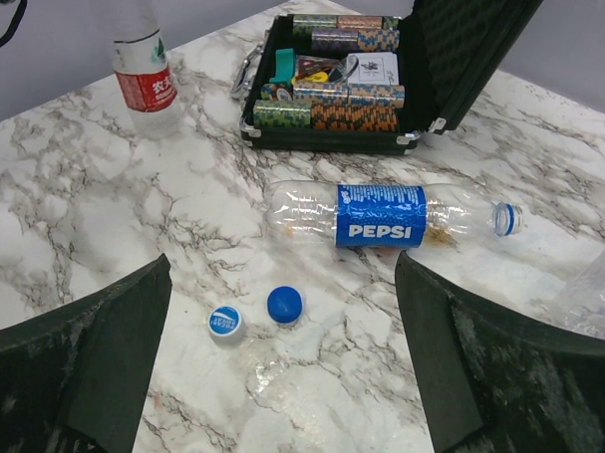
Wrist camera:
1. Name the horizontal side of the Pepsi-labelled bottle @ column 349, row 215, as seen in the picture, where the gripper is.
left
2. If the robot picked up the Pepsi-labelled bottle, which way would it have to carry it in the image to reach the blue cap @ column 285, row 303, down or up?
down
